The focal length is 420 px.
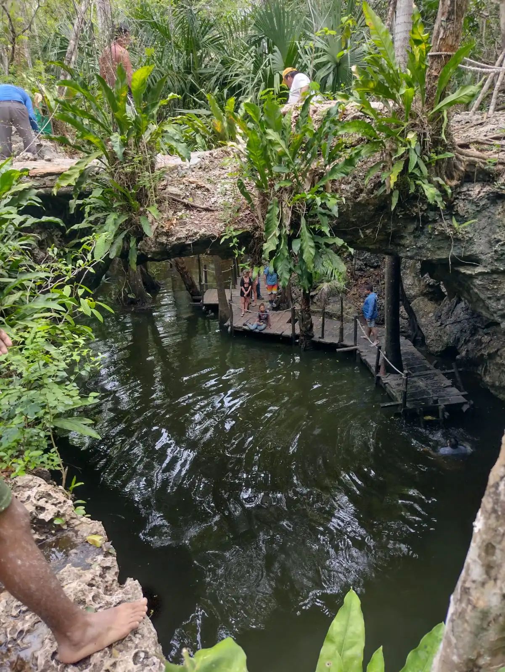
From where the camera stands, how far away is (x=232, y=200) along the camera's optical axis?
6465 mm

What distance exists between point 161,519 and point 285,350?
255 inches

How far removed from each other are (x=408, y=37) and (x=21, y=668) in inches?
332

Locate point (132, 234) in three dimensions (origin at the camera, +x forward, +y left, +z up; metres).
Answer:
(6.25, 1.76, 1.50)

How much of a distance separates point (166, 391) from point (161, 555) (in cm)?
443

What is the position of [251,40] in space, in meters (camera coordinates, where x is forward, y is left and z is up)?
(9.92, 0.02, 6.93)

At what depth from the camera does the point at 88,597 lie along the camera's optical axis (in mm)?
2359

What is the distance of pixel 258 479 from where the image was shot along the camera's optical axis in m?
6.61

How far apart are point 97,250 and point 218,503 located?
154 inches

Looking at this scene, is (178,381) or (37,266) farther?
(178,381)

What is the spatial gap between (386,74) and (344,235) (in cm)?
224

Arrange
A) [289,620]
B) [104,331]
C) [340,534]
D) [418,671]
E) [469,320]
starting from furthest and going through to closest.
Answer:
[104,331] → [469,320] → [340,534] → [289,620] → [418,671]

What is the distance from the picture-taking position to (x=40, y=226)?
7051 millimetres

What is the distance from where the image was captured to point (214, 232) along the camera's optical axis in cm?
629

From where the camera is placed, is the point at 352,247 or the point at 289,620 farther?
the point at 352,247

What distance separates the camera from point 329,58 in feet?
28.1

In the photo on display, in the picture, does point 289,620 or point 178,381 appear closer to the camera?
point 289,620

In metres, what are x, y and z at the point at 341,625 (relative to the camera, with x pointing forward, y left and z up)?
(1.46, -0.30, -0.99)

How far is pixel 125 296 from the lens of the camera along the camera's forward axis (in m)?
14.5

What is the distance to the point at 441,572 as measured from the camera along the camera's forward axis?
5.04m

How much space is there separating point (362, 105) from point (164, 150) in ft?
9.47

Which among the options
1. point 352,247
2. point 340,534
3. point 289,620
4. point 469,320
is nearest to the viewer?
point 289,620

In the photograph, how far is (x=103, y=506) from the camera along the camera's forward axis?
6.23 metres
